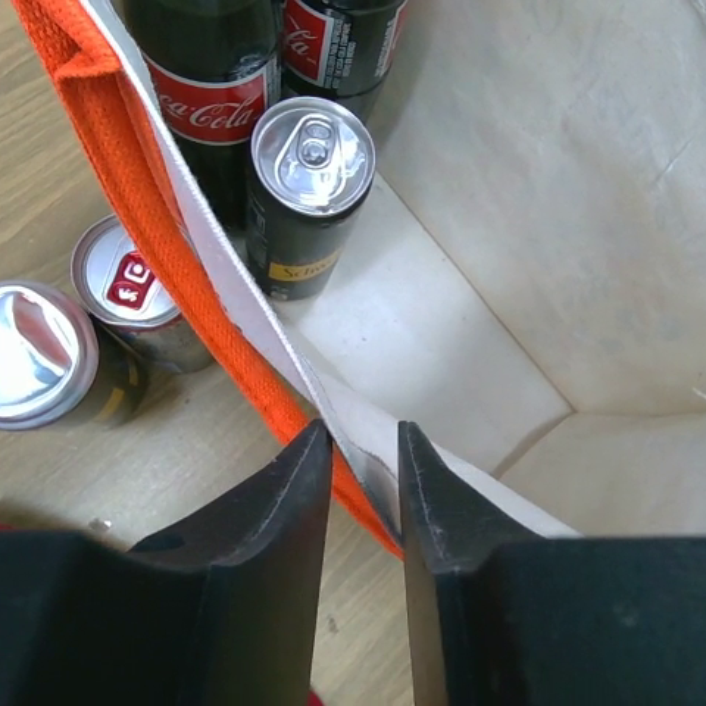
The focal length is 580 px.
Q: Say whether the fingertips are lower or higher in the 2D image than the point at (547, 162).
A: The fingertips are lower in the 2D image.
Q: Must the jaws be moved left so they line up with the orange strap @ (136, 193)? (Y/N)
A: Y
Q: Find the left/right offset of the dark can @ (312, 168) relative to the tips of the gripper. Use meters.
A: Close to 0.026 meters to the left.
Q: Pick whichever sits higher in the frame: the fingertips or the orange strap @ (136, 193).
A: In the frame, the orange strap @ (136, 193) appears higher than the fingertips.
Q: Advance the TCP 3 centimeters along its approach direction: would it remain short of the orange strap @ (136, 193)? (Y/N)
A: Y
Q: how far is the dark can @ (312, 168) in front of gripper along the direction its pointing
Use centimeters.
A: I'd say 13.9 centimeters.
